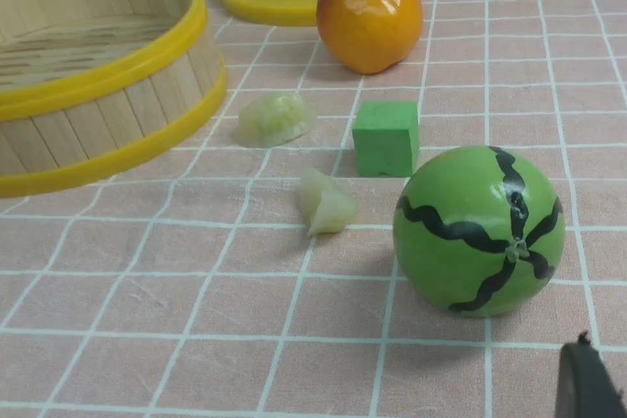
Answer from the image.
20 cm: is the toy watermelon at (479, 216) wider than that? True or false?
False
